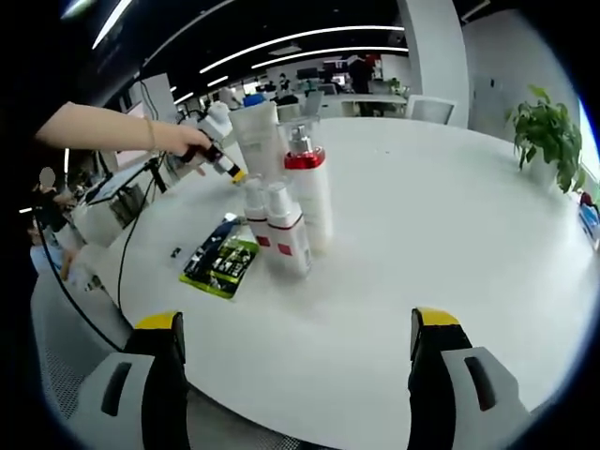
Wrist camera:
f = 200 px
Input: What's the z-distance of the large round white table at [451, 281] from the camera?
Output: The camera is 17.9 cm from the large round white table at [451, 281].
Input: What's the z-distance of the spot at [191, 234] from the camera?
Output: The camera is 35.4 cm from the spot at [191, 234].
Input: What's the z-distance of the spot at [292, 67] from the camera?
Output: The camera is 396.9 cm from the spot at [292, 67].
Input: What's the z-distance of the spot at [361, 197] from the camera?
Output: The camera is 34.2 cm from the spot at [361, 197].
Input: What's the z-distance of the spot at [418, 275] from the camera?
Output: The camera is 20.1 cm from the spot at [418, 275].
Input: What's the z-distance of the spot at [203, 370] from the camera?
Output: The camera is 15.5 cm from the spot at [203, 370].
